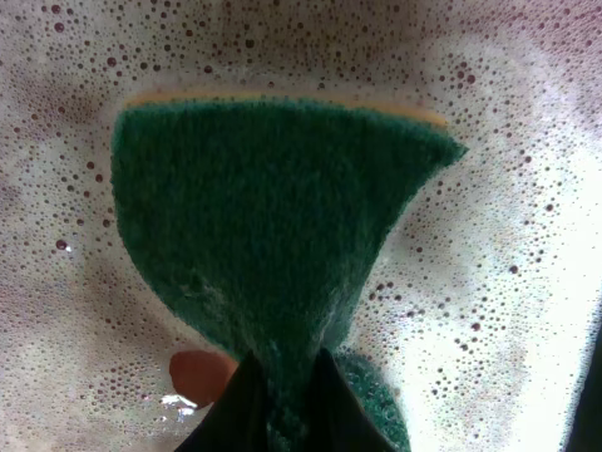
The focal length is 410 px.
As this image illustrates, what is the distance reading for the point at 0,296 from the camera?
0.090 m

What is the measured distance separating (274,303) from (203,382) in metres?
0.034

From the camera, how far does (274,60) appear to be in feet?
0.276

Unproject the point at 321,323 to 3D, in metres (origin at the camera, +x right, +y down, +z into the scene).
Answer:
(0.004, 0.019, 0.080)

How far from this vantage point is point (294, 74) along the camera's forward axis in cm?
8.5

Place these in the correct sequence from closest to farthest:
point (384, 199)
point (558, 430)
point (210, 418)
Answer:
point (210, 418), point (384, 199), point (558, 430)

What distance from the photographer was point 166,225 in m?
0.081

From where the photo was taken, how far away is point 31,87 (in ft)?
0.259

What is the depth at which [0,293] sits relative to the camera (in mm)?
90

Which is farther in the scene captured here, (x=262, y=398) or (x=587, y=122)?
(x=587, y=122)

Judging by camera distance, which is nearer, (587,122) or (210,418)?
(210,418)

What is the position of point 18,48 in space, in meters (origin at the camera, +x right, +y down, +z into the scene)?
(-0.055, -0.035, 0.077)

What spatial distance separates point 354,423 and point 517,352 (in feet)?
0.216

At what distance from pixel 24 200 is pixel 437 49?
94 mm

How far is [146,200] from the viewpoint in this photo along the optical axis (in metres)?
0.081

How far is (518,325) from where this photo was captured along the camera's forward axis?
4.12 inches

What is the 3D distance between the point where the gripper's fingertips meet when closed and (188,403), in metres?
0.025

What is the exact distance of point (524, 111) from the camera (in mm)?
94

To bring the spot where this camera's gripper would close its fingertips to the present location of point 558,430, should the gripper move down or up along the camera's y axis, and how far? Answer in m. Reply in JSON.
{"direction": "down", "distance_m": 0.024}

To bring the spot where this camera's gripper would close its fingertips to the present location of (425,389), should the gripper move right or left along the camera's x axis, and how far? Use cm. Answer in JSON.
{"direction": "right", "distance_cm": 3.6}

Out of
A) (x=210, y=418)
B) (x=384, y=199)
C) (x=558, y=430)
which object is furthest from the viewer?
(x=558, y=430)

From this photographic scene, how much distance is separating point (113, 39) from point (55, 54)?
1.2 centimetres

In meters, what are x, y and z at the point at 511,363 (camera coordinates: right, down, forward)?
(0.054, 0.036, 0.106)

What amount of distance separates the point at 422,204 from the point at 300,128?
0.116 feet

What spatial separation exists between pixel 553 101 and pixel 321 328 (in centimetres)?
7.4

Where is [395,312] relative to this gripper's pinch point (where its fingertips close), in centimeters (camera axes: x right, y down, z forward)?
(2.7, -1.3, 0.5)
